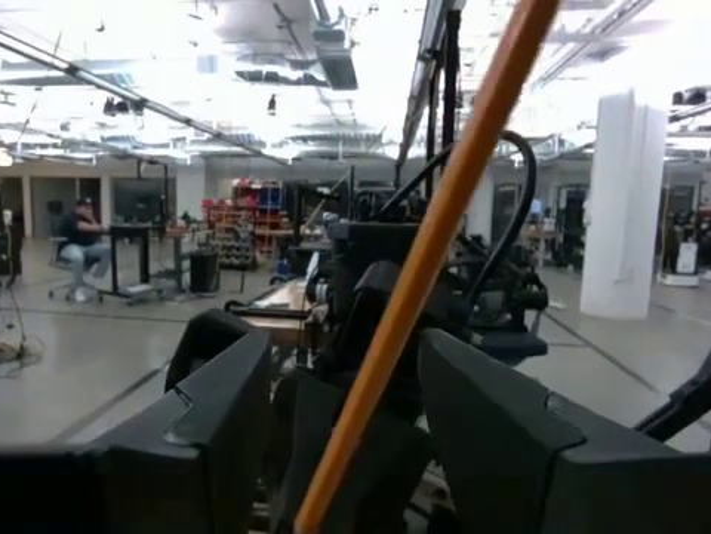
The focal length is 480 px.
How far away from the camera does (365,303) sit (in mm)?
234

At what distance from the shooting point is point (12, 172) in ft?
15.707

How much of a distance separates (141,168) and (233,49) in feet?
5.274

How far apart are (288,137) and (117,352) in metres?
2.902

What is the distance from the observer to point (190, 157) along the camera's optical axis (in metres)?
5.266

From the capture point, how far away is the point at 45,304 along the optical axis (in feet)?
15.096

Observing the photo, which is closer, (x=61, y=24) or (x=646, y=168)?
(x=61, y=24)

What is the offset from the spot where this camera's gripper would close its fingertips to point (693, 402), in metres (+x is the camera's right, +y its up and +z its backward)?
(0.340, -0.117, -0.403)

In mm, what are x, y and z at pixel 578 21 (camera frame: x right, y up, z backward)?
(1898, 2104, -4293)

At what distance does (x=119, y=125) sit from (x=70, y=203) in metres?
1.023

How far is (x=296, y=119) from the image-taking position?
525.3 cm

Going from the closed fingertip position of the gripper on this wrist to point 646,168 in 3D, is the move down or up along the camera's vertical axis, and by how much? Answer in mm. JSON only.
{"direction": "up", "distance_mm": 922}

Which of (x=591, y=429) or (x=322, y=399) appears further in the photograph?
(x=322, y=399)

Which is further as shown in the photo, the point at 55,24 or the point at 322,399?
the point at 55,24

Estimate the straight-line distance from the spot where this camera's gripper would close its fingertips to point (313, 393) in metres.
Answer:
0.132

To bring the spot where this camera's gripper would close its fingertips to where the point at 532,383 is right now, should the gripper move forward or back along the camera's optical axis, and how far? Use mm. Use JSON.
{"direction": "back", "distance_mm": 30}

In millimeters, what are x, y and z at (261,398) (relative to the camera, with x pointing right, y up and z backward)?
(-17, -24, -87)

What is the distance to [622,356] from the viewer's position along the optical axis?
3.883 metres

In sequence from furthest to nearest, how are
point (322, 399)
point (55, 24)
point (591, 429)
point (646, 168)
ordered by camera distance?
point (646, 168) → point (55, 24) → point (322, 399) → point (591, 429)

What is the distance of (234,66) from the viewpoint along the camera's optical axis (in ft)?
15.852

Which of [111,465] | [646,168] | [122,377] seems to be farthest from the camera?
[646,168]

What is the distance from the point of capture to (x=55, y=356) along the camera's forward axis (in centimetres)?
345.1

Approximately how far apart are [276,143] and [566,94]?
118.45 inches

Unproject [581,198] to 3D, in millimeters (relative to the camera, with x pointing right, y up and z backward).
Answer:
(2373, 728, -5304)

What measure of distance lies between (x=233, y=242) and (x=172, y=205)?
798mm

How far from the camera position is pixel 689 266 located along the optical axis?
5577 millimetres

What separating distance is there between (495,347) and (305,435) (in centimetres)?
273.6
